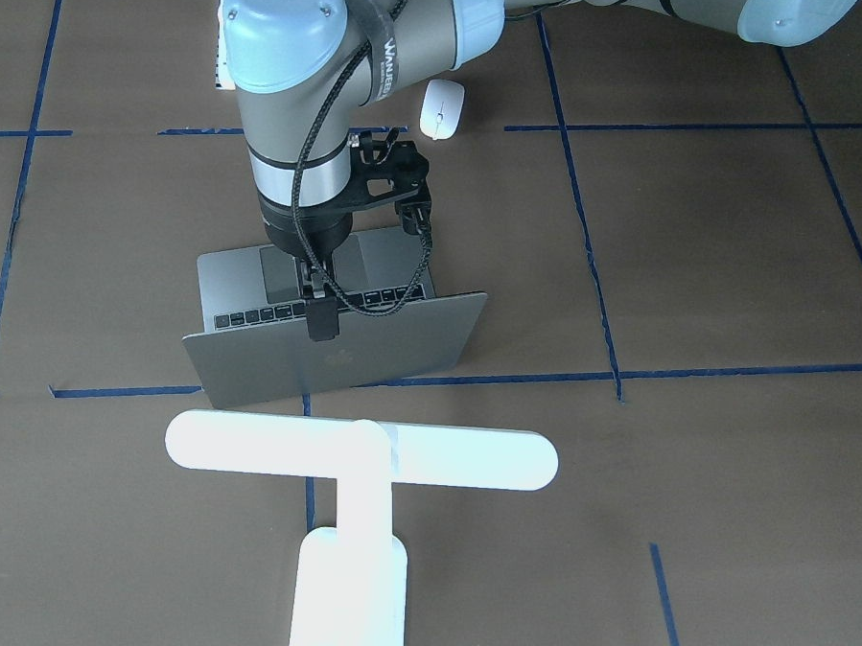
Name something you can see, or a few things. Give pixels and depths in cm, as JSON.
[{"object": "white computer mouse", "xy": [443, 99], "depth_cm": 100.7}, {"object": "white desk lamp", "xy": [350, 575], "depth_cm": 42.3}]
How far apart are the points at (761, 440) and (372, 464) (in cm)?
63.6
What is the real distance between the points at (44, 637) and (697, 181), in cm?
104.8
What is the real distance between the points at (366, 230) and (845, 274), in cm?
67.6
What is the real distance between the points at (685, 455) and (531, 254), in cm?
32.2
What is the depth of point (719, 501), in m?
0.799
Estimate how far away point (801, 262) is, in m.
0.940
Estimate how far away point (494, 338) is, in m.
0.878
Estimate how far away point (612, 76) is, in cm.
106.7
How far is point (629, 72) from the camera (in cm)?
107.3
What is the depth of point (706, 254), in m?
0.938
